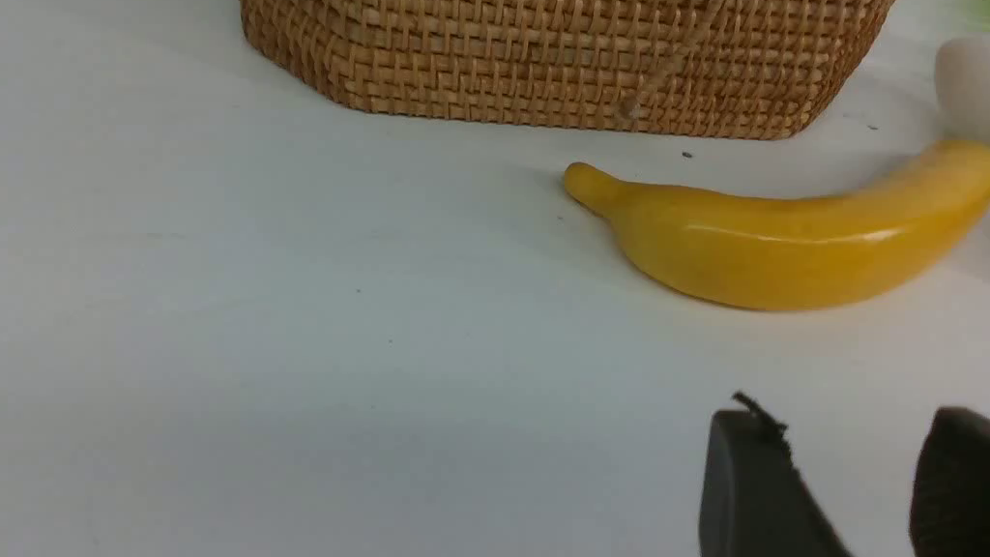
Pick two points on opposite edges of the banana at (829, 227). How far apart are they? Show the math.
True size ≈ 12.8 cm
Edge pixels: (616, 240), (978, 218)
Size in pixels = √((978 − 616)² + (240 − 218)²) = 363 px
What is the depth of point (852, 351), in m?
0.29
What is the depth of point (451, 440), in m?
0.23
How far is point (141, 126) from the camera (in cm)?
29.0
